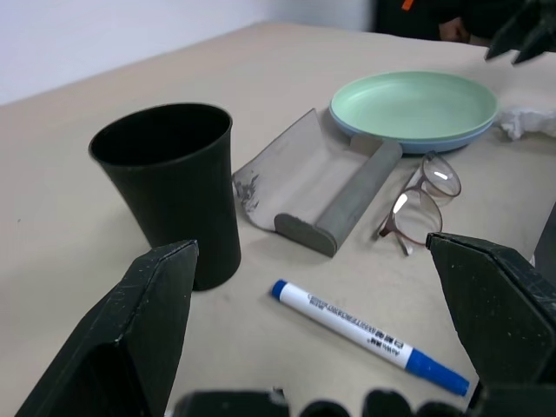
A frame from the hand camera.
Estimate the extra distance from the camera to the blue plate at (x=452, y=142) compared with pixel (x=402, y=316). Around 11.7 cm deeper.
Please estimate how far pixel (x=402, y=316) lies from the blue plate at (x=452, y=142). 20.2 cm
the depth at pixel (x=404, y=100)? Roughly 45.6 cm from the viewpoint.
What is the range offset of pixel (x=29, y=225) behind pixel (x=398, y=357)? 12.3 cm.
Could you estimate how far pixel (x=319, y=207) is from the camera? That's 30.4 cm.
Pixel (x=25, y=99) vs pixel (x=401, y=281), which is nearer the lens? Pixel (x=401, y=281) is nearer the lens.
